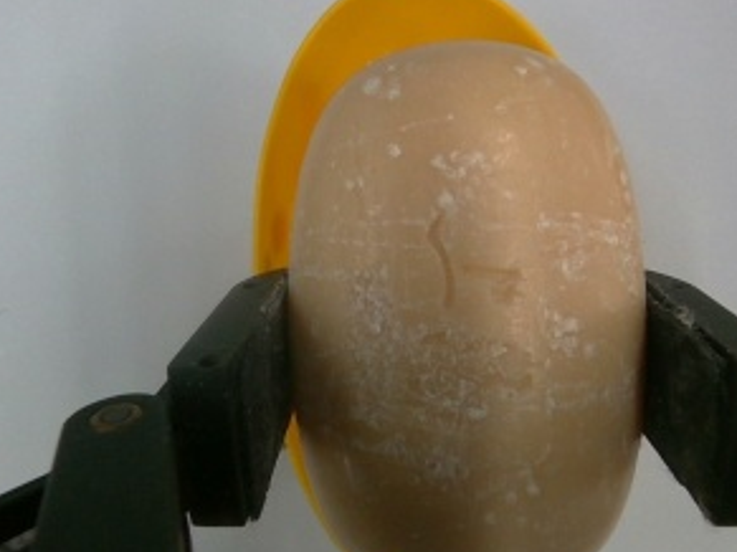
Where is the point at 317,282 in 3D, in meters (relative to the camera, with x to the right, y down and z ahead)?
(-0.007, 0.001, 0.078)

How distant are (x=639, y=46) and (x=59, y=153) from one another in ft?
0.56

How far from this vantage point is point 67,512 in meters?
0.05

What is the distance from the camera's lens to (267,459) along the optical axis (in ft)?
0.26

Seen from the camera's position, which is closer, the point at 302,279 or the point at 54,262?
the point at 302,279

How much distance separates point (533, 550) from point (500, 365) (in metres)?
0.03

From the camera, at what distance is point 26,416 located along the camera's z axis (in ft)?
0.55

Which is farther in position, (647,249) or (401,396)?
(647,249)

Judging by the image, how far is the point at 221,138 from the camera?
16.4 cm

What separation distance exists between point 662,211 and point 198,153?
0.14 meters

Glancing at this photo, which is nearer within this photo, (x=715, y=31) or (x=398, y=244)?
(x=398, y=244)

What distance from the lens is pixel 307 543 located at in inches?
6.34

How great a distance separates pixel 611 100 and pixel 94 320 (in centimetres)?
16.4

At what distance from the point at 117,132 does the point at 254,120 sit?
0.04 m

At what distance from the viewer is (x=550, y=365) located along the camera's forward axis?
0.229 feet

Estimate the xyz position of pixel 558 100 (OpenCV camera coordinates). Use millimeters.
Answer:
(27, -25, 76)

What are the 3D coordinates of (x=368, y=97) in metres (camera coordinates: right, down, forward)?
(0.000, -0.025, 0.077)

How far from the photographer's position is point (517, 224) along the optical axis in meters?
0.07

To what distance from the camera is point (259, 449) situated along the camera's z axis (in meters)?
0.07

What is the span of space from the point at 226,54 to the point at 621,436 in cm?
14.6

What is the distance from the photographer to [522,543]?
0.07m
